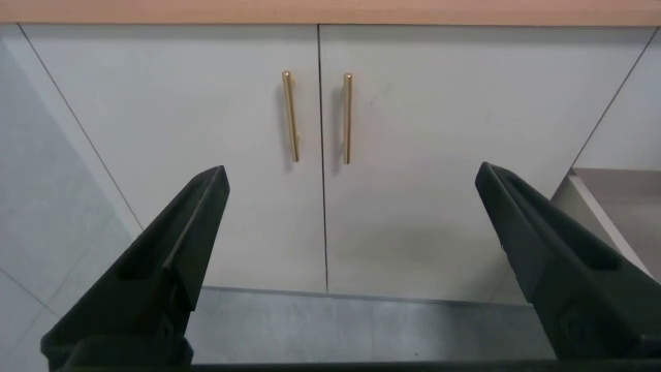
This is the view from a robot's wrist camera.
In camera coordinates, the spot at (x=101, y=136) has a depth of 54.6 centimetres.
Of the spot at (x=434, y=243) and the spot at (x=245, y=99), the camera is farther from the spot at (x=434, y=243).
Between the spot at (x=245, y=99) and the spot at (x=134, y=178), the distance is 28.5 centimetres.
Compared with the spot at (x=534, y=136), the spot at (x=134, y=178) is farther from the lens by 11.3 centimetres.
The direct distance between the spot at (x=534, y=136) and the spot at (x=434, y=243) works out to 27.8 centimetres.
